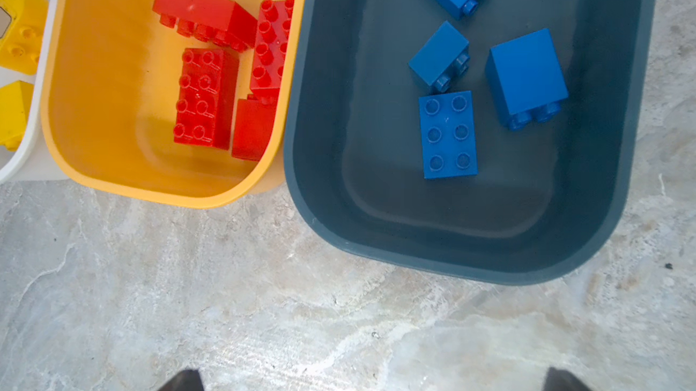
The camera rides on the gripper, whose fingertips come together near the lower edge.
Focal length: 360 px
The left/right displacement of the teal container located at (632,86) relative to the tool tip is 11.6 cm right.
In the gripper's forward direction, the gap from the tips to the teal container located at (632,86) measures 9.7 cm.
